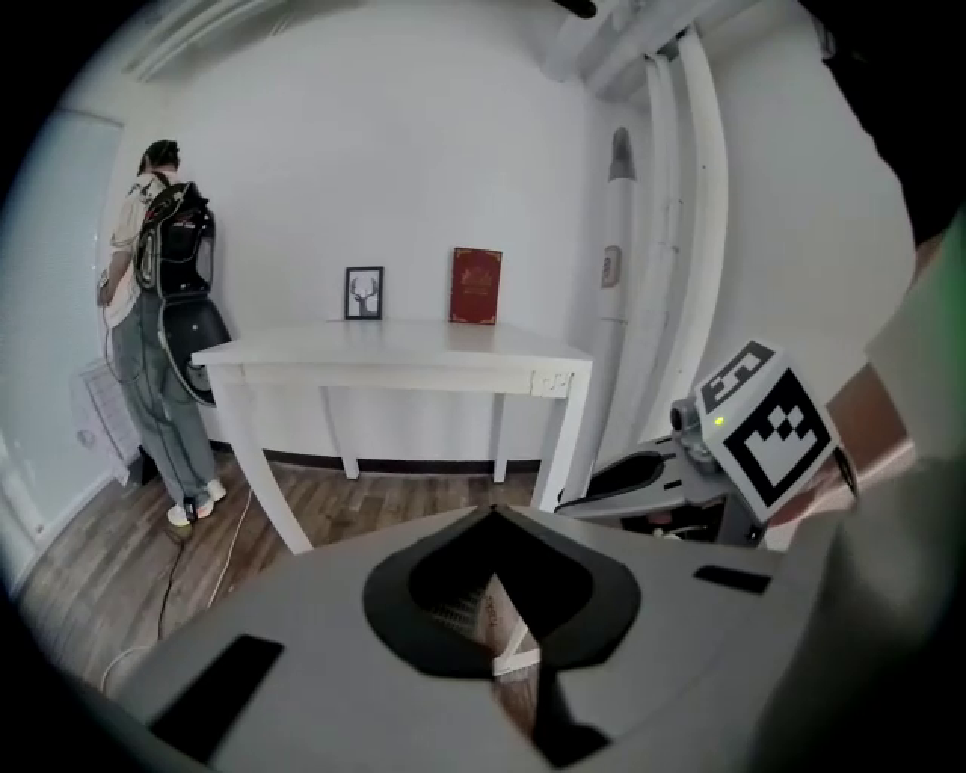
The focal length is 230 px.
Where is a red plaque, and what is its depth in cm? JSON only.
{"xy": [476, 284], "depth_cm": 79.4}
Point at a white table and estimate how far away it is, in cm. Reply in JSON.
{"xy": [397, 358], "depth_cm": 31.0}
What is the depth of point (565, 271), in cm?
84.0
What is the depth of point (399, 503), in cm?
92.1
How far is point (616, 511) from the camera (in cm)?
12.8
